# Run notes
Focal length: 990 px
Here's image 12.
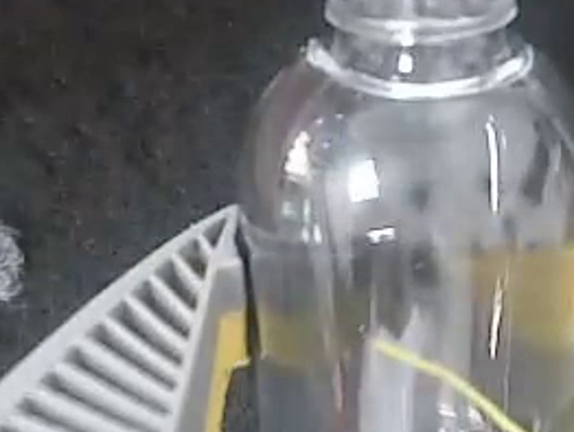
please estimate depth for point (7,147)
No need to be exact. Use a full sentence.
In this image, the depth of point (7,147) is roughly 7 inches.

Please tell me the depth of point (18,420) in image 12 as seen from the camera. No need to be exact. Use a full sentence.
The distance between the camera and point (18,420) in image 12 comes out to 4 inches.

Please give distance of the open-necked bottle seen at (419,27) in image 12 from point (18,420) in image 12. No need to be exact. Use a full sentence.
The open-necked bottle seen at (419,27) in image 12 and point (18,420) in image 12 are 2 inches apart.

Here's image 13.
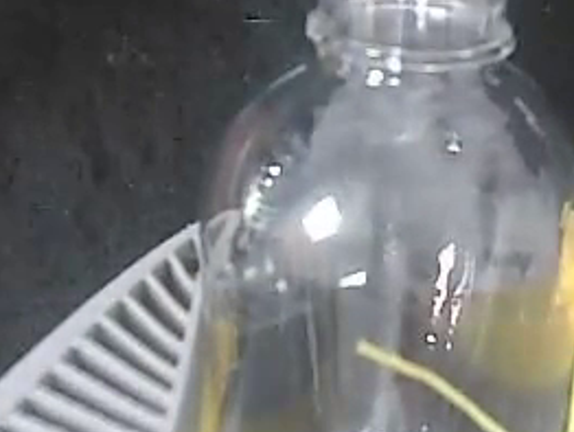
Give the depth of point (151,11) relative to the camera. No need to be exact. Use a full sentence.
Relative to the camera, point (151,11) sits at a depth of 7 inches.

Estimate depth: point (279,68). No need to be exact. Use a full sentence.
From where the picture was taken, point (279,68) is about 7 inches away.

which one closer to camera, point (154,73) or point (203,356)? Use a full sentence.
Weighing point (154,73) against point (203,356) for camera distance, the nearer is point (203,356).

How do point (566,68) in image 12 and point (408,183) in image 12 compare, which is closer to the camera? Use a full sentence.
Between point (566,68) in image 12 and point (408,183) in image 12, the lens is nearest to point (408,183) in image 12.

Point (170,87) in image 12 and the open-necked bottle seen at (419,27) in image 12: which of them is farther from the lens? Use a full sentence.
When point (170,87) in image 12 and the open-necked bottle seen at (419,27) in image 12 are compared by camera distance, the farther is point (170,87) in image 12.

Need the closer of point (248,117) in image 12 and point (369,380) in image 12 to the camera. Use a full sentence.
Of point (248,117) in image 12 and point (369,380) in image 12, nearest the camera position is point (369,380) in image 12.

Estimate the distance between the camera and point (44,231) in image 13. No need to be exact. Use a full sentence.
From the lens, point (44,231) in image 13 is about 7 inches away.

